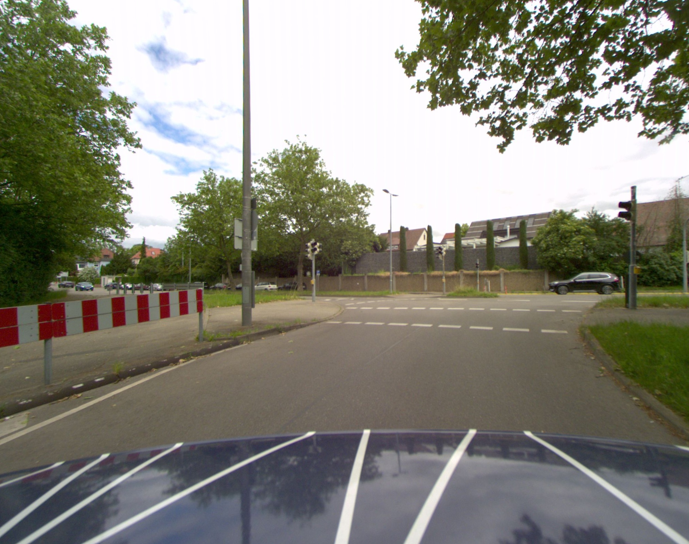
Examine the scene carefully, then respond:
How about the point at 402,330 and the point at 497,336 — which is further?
the point at 402,330

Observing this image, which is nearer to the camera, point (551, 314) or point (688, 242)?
point (551, 314)

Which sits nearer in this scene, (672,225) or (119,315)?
(119,315)

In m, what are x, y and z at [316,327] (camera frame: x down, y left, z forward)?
(1.65, 0.81, 9.42)

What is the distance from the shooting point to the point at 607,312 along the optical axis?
8685 mm

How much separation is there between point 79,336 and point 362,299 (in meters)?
15.5

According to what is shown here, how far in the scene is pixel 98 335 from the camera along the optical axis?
5.32m

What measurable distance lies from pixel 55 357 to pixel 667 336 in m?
12.5

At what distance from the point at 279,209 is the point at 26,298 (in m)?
16.4

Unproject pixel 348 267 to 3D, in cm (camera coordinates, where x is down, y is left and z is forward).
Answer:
(-64, -75, 4356)

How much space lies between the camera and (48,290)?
22159 millimetres

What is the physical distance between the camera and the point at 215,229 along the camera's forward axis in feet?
117

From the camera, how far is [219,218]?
3331cm

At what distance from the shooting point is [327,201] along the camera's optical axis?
2446 cm

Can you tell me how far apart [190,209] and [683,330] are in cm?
3759

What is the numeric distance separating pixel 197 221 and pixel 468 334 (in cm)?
3226

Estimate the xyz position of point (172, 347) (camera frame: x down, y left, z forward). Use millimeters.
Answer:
(1746, 3917, 7526)

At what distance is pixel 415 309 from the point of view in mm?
12422

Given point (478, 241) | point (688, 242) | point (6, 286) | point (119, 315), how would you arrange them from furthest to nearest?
point (478, 241) → point (688, 242) → point (6, 286) → point (119, 315)

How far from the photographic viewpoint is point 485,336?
23.0 feet

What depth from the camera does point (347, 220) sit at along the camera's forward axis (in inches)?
1114

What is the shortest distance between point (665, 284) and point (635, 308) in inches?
1072

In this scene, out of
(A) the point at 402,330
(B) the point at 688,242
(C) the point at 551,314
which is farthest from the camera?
(B) the point at 688,242
